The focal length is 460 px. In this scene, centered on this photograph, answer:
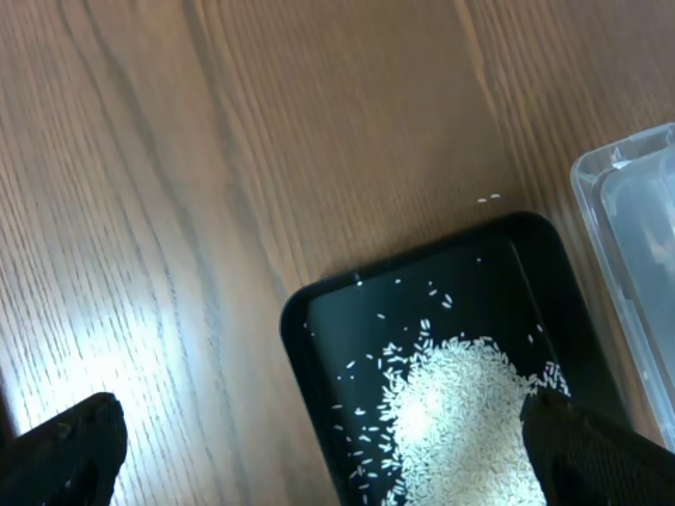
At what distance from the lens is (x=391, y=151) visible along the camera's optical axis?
0.33 meters

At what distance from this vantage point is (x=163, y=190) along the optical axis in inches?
12.27

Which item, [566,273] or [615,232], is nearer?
[566,273]

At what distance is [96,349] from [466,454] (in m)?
0.26

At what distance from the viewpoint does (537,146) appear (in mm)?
341

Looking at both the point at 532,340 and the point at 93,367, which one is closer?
the point at 93,367

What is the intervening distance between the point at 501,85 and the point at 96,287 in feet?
1.06

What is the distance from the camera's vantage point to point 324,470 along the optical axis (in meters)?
0.31

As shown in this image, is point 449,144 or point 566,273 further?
point 449,144

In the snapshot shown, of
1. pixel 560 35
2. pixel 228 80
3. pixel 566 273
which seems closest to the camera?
pixel 566 273

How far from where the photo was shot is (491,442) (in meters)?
0.32

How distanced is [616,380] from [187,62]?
0.38 m

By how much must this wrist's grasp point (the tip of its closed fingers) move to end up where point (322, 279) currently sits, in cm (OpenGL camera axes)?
(-0.6, 1.6, -22.1)

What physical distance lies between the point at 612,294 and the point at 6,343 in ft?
1.39

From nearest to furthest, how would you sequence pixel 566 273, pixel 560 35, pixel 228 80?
pixel 566 273, pixel 228 80, pixel 560 35

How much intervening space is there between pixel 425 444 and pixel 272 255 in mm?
167

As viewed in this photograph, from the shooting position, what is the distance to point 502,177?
33.6cm

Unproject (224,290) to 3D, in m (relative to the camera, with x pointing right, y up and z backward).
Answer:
(-0.078, -0.025, -0.310)

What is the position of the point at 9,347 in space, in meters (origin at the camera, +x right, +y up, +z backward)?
(-0.219, -0.063, -0.293)

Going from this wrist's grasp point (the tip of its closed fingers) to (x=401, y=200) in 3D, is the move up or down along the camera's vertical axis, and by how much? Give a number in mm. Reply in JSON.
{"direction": "up", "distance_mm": 71}

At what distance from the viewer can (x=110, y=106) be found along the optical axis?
1.025ft

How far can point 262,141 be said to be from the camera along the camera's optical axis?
0.32 meters

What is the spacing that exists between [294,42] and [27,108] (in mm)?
193

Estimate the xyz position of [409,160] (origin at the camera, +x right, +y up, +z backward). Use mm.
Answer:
(51, 66, -330)

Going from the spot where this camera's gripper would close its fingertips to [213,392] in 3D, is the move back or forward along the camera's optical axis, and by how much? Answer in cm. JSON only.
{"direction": "forward", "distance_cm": 20.9}

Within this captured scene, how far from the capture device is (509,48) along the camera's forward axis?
345 millimetres

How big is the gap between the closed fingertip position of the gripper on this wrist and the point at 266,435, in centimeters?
23.3
